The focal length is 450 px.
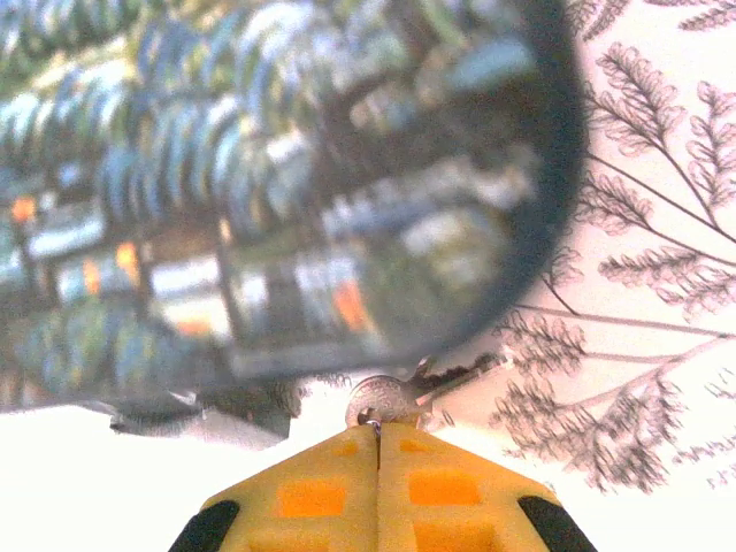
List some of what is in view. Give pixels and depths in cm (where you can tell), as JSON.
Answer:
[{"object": "key", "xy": [388, 398], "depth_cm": 10.8}, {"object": "blue swirl-painted box", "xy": [289, 173]}]

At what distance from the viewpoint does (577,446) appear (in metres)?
0.096

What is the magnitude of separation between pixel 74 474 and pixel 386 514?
13.9 cm

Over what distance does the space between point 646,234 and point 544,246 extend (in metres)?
0.019

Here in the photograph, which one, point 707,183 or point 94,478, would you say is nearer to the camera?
point 707,183

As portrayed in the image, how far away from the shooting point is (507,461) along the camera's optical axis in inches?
3.98

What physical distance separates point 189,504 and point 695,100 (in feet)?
0.530

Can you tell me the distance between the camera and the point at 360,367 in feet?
0.355

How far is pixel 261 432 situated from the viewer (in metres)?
0.111

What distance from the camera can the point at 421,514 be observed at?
0.060 meters

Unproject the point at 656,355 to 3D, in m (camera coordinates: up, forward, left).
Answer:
(-0.016, 0.089, -0.057)

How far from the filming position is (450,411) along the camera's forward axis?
10.4 cm

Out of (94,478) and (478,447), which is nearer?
(478,447)

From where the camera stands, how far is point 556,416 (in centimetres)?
9.7

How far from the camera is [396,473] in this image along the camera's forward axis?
0.071m

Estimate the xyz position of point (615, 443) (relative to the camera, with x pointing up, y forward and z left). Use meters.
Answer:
(-0.035, 0.093, -0.051)

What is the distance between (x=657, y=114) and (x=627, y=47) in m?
0.014

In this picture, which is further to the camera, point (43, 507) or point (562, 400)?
point (43, 507)
